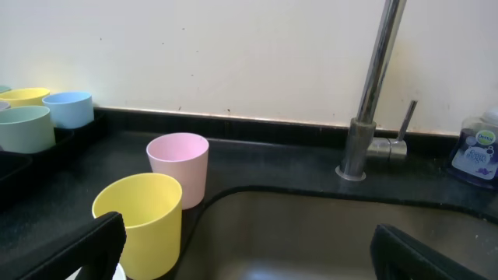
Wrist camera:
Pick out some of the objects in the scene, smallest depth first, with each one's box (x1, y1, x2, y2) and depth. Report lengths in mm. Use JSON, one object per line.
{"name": "yellow cup", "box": [92, 173, 182, 280], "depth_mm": 270}
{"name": "black tray", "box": [0, 112, 107, 211], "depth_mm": 325}
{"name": "pink cup", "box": [146, 133, 209, 209], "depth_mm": 349}
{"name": "green cup", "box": [0, 106, 55, 153], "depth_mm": 369}
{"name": "sink basin", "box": [175, 191, 498, 280], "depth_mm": 371}
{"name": "metal faucet", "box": [335, 0, 417, 181], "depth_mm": 381}
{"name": "white object", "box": [483, 107, 498, 125], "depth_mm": 391}
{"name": "soap bottle", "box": [447, 107, 498, 190], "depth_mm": 405}
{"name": "blue cup", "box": [43, 92, 94, 129], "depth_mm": 447}
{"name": "yellow cup", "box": [0, 88, 50, 107], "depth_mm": 484}

